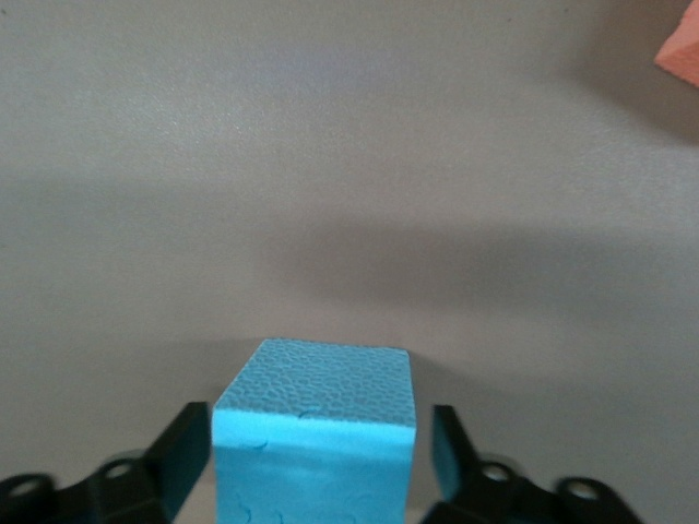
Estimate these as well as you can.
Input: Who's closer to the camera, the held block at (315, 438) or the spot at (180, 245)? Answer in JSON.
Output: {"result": "held block at (315, 438)"}
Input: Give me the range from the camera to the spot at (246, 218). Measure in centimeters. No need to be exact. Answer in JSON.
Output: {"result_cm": 17}
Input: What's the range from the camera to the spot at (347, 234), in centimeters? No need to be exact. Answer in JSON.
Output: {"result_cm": 17}
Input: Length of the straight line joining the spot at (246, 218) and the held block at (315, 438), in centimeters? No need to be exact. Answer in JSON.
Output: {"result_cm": 9}
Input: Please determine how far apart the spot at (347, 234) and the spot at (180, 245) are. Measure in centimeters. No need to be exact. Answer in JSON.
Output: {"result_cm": 7}
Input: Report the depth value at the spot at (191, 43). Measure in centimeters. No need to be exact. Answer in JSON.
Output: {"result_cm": 16}
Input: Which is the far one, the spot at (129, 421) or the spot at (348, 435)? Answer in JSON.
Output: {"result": "spot at (129, 421)"}
